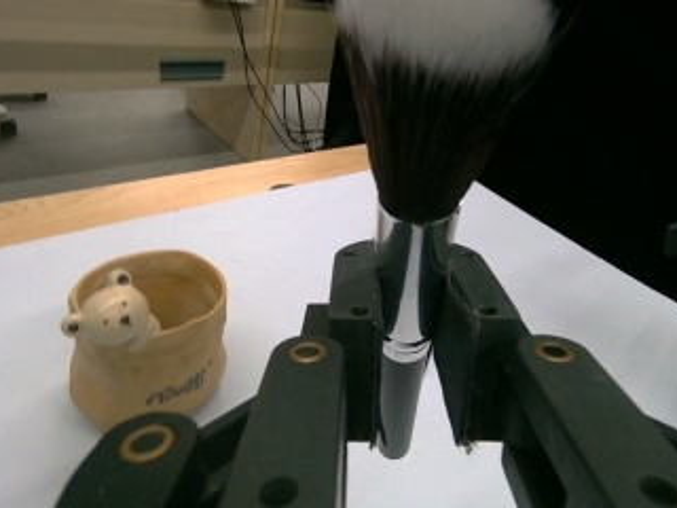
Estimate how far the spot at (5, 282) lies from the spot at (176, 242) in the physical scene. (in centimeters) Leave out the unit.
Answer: 12.4
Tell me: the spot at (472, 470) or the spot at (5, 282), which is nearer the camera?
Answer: spot at (472, 470)
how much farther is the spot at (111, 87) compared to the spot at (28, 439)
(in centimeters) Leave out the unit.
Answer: 111.0
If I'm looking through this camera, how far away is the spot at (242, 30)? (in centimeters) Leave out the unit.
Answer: 148.0
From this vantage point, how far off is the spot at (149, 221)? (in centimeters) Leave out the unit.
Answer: 42.2
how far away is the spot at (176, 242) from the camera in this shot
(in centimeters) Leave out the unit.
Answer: 40.7
